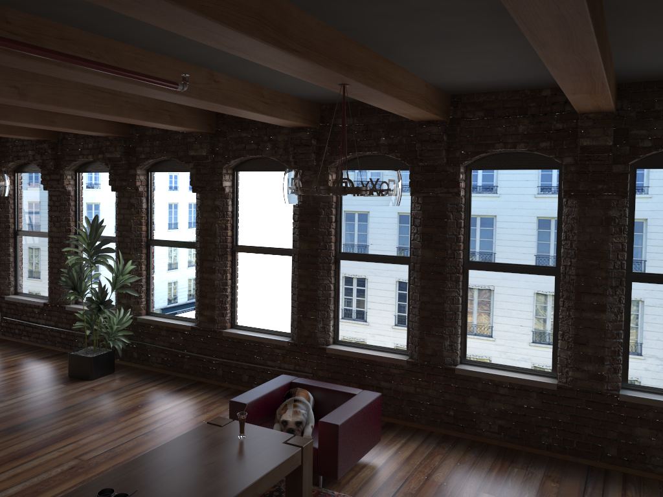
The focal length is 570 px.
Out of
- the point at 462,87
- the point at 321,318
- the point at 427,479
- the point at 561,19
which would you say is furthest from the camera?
the point at 321,318

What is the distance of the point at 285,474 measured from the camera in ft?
13.0

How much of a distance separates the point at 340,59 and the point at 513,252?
2987mm

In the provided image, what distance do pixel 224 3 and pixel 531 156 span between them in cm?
378

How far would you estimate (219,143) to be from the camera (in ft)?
23.0

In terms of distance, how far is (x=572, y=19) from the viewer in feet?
7.86

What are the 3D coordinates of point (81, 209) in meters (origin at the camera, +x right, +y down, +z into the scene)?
(-3.74, -0.18, 8.57)

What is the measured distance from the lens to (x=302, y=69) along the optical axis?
3.43m

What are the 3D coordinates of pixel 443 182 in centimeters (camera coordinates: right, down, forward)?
(111, -40, 569)

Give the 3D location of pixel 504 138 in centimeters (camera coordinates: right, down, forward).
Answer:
(163, -78, 540)

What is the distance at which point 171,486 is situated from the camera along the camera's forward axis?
11.7 ft

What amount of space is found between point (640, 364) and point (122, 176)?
21.3ft

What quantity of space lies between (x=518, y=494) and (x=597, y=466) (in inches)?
39.2

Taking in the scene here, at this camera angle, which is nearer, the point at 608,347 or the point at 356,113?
the point at 608,347

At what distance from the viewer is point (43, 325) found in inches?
343

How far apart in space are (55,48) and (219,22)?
4.89 ft

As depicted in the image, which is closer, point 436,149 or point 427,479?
point 427,479

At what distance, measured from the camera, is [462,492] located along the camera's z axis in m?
4.64

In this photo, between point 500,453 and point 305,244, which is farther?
point 305,244

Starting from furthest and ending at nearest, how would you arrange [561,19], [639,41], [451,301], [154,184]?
[154,184], [451,301], [639,41], [561,19]

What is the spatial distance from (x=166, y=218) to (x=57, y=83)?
9.56 ft

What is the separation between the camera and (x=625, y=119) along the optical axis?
4927mm

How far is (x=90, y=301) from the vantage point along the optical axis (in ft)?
23.5
